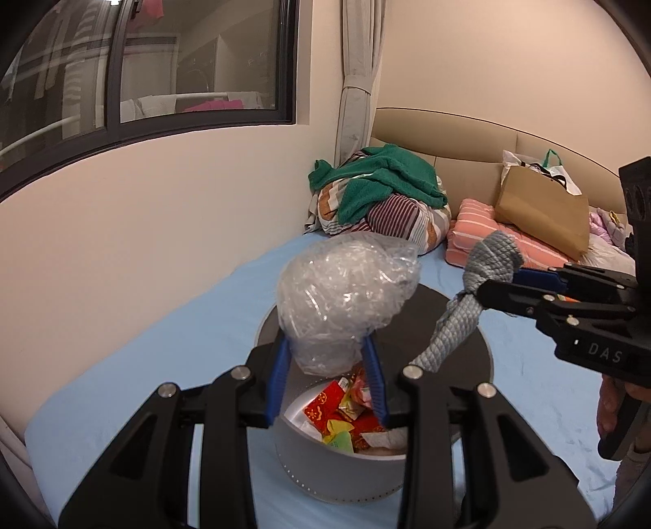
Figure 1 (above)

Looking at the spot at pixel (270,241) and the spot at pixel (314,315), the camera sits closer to the spot at pixel (314,315).
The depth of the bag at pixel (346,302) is 9 cm.
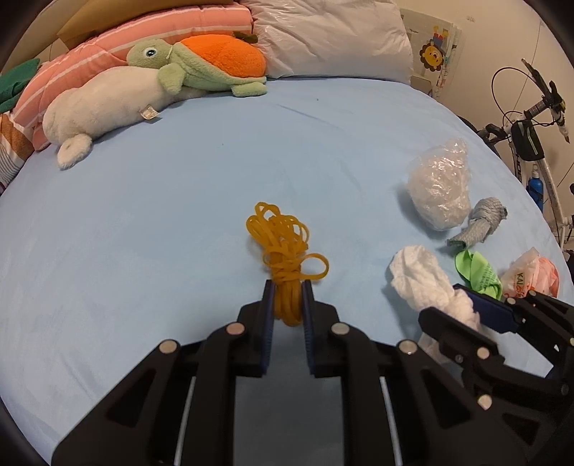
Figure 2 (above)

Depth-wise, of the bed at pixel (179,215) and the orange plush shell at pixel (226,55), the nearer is the bed.
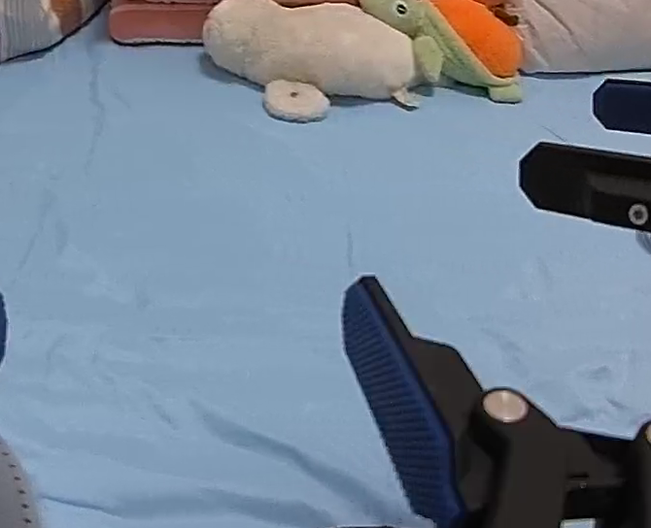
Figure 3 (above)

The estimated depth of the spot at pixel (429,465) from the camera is 8 cm.
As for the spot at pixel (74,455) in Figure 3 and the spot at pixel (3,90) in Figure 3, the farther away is the spot at pixel (3,90) in Figure 3.
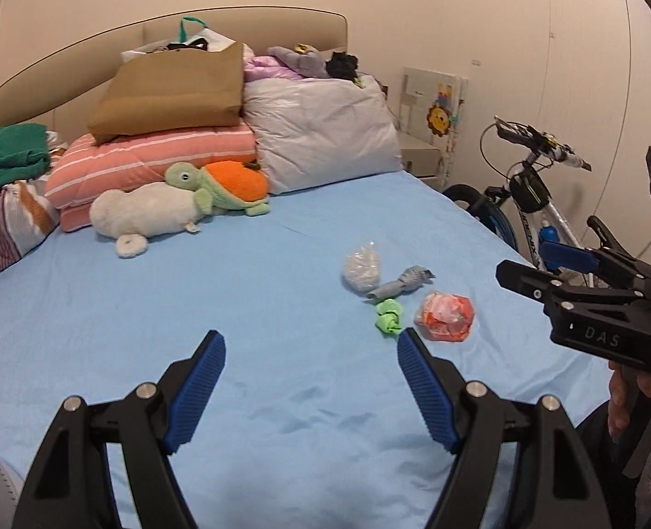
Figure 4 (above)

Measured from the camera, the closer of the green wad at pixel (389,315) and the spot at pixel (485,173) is the green wad at pixel (389,315).
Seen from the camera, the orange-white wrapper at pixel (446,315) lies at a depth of 38 cm.
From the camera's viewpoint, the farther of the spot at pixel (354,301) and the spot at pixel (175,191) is the spot at pixel (175,191).
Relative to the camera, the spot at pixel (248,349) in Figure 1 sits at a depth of 54 cm.
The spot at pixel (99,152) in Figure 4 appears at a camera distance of 50 cm.
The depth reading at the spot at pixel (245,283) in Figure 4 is 46 cm.
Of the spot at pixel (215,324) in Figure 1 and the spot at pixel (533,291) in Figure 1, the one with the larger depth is the spot at pixel (215,324) in Figure 1.
